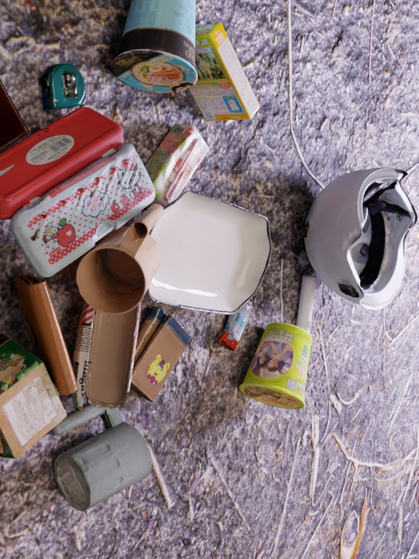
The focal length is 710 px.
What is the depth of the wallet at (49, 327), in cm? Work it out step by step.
Opposite edges: (27, 274), (65, 395)
Real span ≈ 14.8 cm
Apparent span = √((65 - 27)² + (395 - 274)²) = 127 px
Depth = focal length × real span / apparent span = 710 × 14.8 / 127 = 82.7 cm
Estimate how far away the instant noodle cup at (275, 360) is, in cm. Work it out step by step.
Opposite edges: (275, 322), (275, 406)
Real span ≈ 14.2 cm
Apparent span = 406 - 322 = 84 px
Depth = focal length × real span / apparent span = 710 × 14.2 / 84 = 120.0 cm
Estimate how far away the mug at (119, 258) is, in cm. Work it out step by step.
Opposite edges: (75, 281), (163, 211)
Real span ≈ 13.6 cm
Apparent span = √((163 - 75)² + (281 - 211)²) = 112 px
Depth = focal length × real span / apparent span = 710 × 13.6 / 112 = 86.2 cm
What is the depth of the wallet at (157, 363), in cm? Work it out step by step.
Opposite edges: (179, 323), (137, 393)
Real span ≈ 11.6 cm
Apparent span = √((179 - 137)² + (393 - 323)²) = 82 px
Depth = focal length × real span / apparent span = 710 × 11.6 / 82 = 100.4 cm
